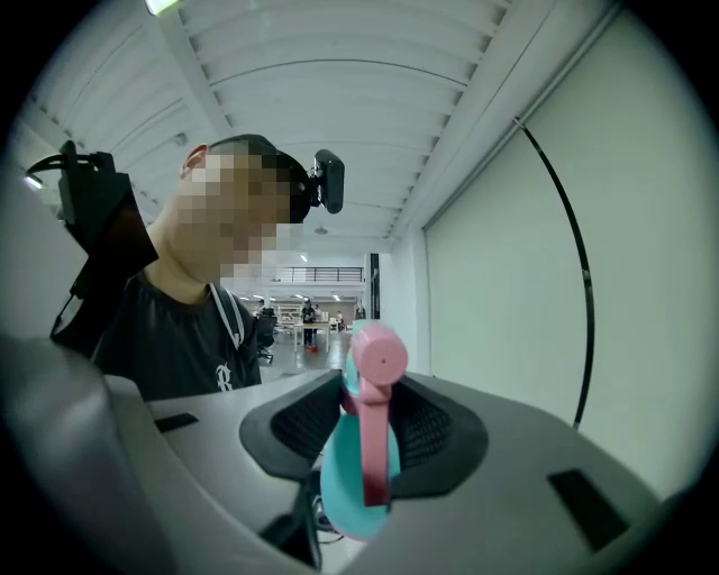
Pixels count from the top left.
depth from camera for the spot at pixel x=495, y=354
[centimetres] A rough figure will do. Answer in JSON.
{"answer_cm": 107}
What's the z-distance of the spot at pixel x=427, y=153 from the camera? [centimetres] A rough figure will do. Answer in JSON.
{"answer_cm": 137}
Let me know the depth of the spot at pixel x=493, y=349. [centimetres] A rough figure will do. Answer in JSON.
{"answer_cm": 110}
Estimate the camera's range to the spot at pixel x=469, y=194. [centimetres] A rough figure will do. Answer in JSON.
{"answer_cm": 133}
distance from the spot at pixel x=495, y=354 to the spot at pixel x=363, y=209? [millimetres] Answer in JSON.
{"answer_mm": 2449}
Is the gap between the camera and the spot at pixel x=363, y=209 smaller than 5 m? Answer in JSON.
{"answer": true}
